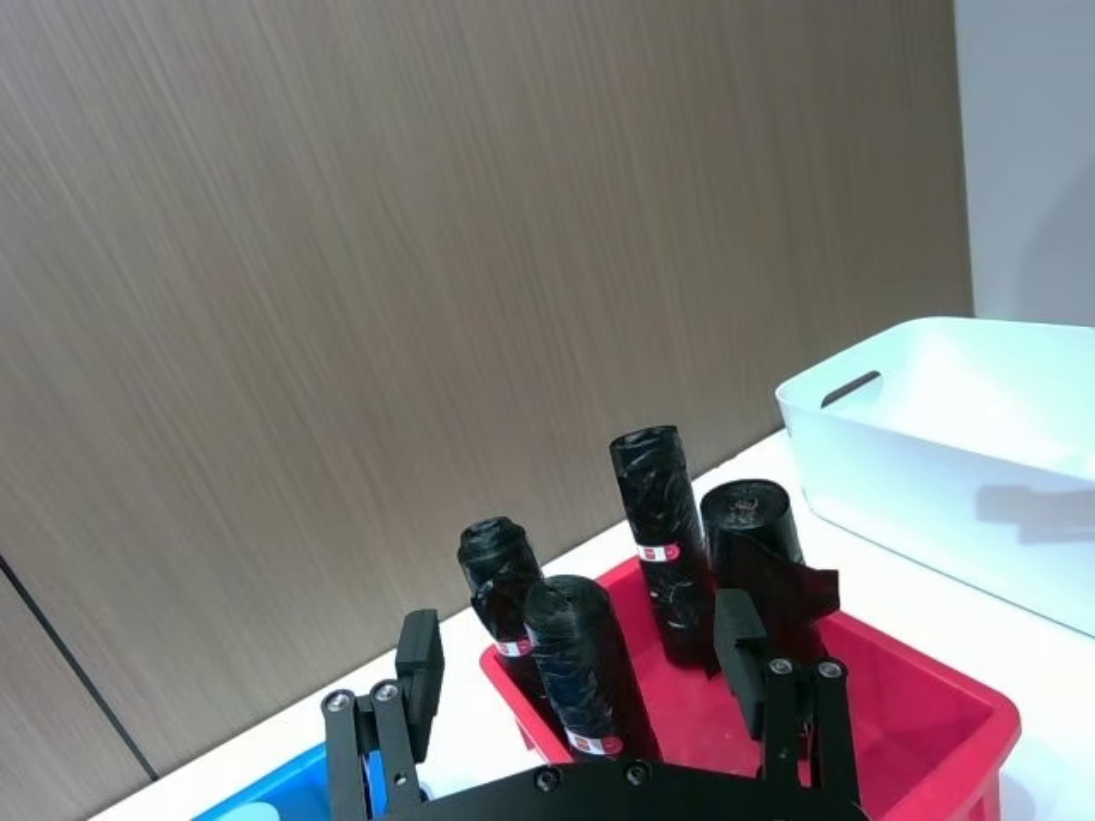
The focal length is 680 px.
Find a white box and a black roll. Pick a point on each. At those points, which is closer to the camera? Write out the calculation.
White box: at (883, 445), depth ~ 46.0 cm
Black roll: at (579, 649), depth ~ 28.7 cm
Depths: 28.7 < 46.0
Closer to the camera: black roll
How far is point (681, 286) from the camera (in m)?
0.648
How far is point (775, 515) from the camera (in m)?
0.314
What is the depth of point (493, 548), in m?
0.371
